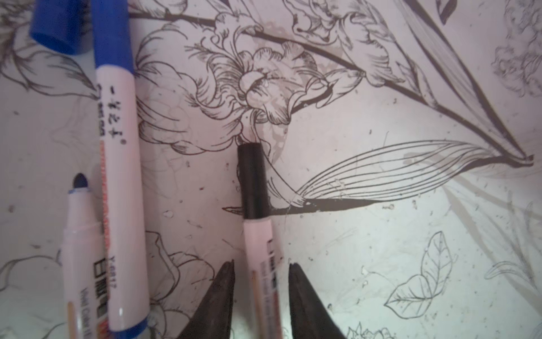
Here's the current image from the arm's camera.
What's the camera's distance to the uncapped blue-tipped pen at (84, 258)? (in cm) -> 7.4 cm
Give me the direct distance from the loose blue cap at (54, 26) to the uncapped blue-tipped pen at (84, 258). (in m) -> 0.086 m
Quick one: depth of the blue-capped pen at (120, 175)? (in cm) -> 7.8 cm
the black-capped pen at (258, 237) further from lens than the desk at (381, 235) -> No
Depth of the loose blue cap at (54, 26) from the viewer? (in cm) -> 7.4 cm
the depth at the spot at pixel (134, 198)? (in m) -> 0.083 m
